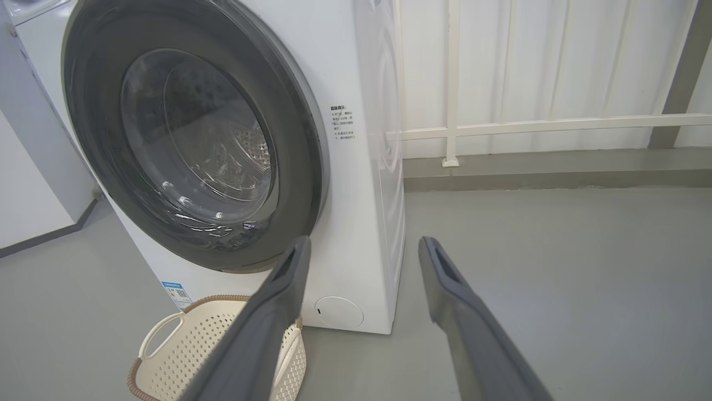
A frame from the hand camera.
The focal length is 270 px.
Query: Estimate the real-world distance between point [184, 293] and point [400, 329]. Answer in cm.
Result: Close to 51.7 cm.
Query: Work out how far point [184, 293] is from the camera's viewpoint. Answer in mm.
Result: 650 mm or so.
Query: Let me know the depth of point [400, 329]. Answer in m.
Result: Maybe 0.583 m.
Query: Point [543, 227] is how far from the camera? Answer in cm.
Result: 83.2 cm.
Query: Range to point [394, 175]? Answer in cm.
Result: Approximately 56.6 cm.
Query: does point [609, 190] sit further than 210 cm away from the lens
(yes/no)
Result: no
